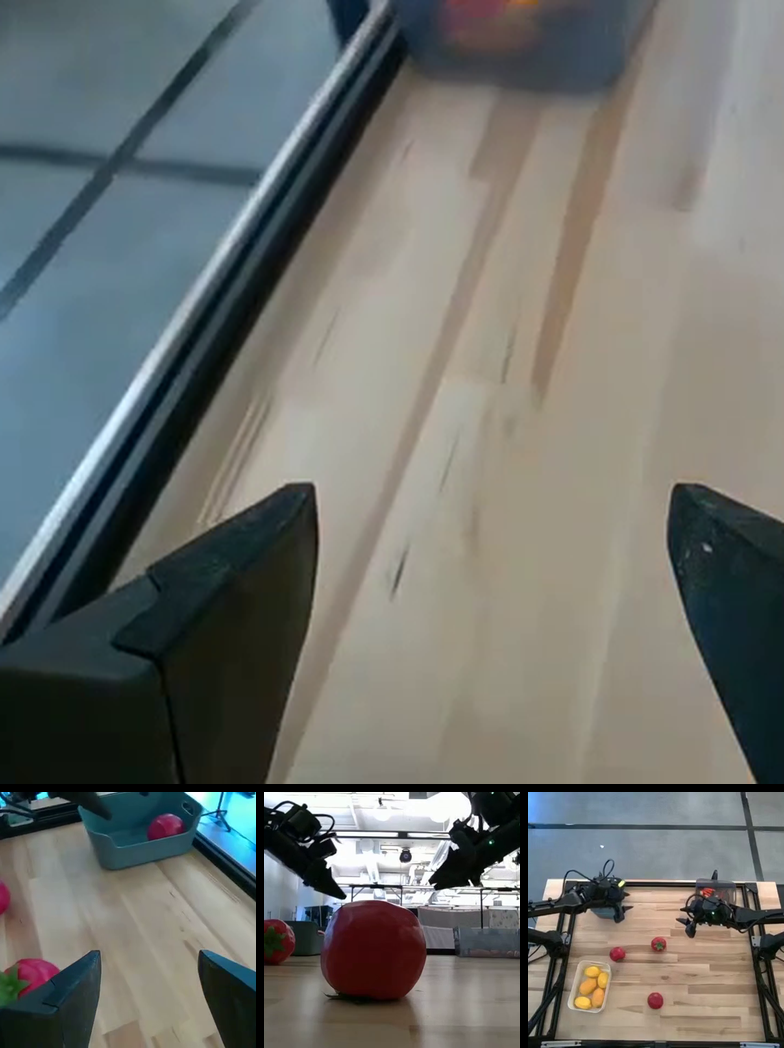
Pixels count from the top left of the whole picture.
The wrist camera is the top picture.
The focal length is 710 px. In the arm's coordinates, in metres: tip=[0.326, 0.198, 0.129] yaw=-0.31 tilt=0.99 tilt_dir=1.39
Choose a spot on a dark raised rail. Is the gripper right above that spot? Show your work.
Dark raised rail: pixel (208, 373)
Spot straight below the gripper: (562, 711)
Gap right in the image: about -0.137 m
Gap up in the image: about 0.140 m
Image right, in the arm's axes = (cos(yaw), sin(yaw)) = (cos(-0.31), sin(-0.31)) = (0.952, -0.305)
Image up, in the arm's axes = (-sin(yaw), cos(yaw)) = (0.305, 0.952)
Move = gap right * image right + gap up * image up = -0.137 * (0.952, -0.305) + 0.140 * (0.305, 0.952) = (-0.088, 0.175) m
New position = tip + move = (0.326, 0.198) + (-0.088, 0.175) = (0.238, 0.373) m
Length of the move = sqrt((-0.088)^2 + 0.175^2) = 0.196 m
Lined up (within 0.02 m)? 0.196 >= 0.02, so no
